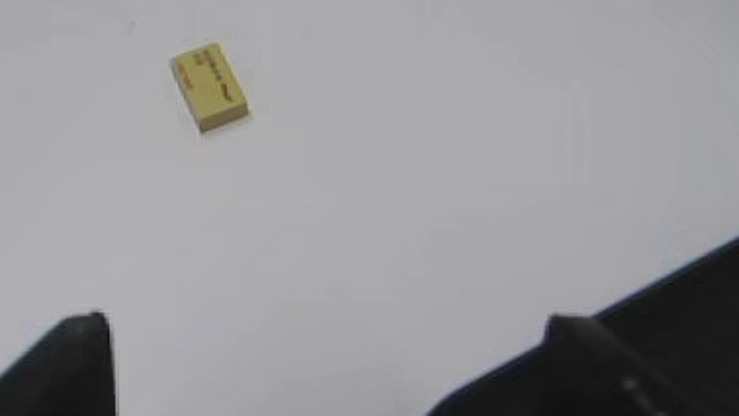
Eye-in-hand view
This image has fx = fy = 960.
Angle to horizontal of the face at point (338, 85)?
Approx. 0°.
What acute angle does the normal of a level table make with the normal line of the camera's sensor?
Approx. 25°.
